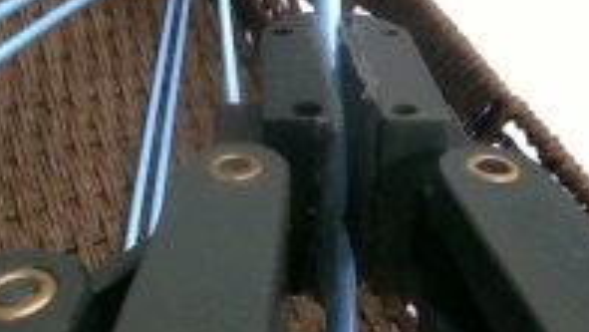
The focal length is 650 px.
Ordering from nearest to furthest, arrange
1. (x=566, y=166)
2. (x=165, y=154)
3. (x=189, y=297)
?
(x=189, y=297) → (x=566, y=166) → (x=165, y=154)

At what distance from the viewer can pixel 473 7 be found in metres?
0.484

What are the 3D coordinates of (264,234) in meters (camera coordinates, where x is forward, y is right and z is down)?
(0.068, -0.003, 0.007)

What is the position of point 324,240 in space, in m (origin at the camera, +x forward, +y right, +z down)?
(0.094, 0.004, 0.011)

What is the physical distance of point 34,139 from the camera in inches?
10.78

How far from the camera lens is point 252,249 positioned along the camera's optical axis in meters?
0.066

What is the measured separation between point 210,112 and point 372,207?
0.237 metres

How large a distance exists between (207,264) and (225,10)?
30.3cm

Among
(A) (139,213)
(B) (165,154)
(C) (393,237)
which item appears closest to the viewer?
(C) (393,237)

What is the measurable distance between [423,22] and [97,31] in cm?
16.4

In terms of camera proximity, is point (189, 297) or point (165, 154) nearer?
point (189, 297)

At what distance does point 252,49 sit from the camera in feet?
1.145

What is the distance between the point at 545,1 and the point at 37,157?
1.420 feet

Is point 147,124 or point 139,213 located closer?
point 139,213

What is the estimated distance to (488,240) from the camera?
6.8 centimetres

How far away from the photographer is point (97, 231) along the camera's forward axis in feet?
0.854

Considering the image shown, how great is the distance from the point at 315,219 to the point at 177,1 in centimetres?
28.7

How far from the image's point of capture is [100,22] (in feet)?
1.065

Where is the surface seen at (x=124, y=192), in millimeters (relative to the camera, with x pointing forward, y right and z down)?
(275, -72, 11)

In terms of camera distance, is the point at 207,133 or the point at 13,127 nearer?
the point at 13,127

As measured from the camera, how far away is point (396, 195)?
0.293 feet

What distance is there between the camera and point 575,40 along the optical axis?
0.514 meters
